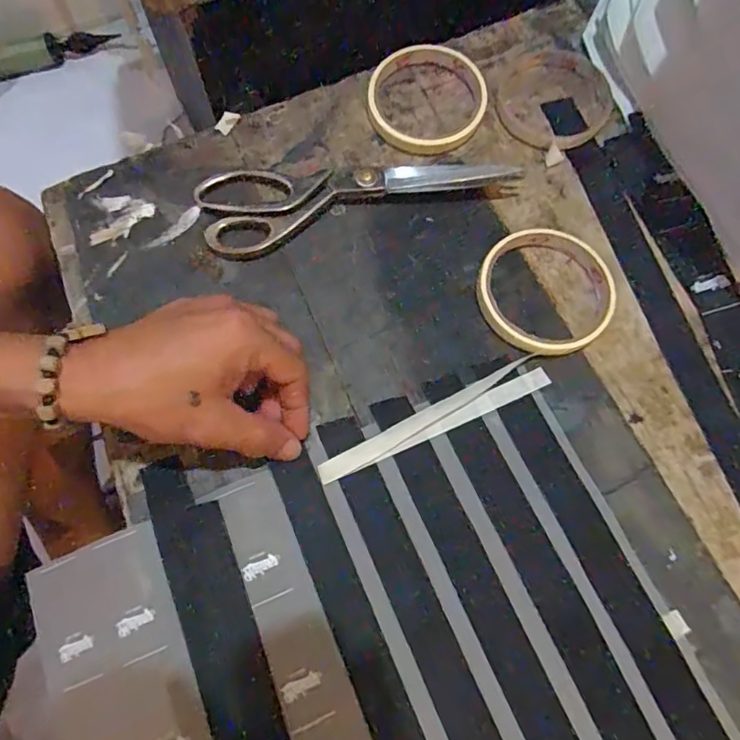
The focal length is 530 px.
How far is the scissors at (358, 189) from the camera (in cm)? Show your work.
Edge pixels: (194, 192), (520, 181)
Physical size across the line of sight ≈ 23.6 cm
Apparent size = sqrt((520 - 194)^2 + (192 - 181)^2) = 326 px
Depth = focal length * physical size / apparent size = 530 * 23.6 / 326 = 38.4 cm
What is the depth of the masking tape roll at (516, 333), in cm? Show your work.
Edge pixels: (475, 292), (617, 292)
Physical size across the line of sight ≈ 9.5 cm
Apparent size = 617 - 475 = 142 px
Depth = focal length * physical size / apparent size = 530 * 9.5 / 142 = 35.5 cm
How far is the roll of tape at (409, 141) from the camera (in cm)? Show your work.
Edge pixels: (366, 100), (488, 100)
Physical size across the line of sight ≈ 9.2 cm
Apparent size = 488 - 366 = 122 px
Depth = focal length * physical size / apparent size = 530 * 9.2 / 122 = 40.0 cm
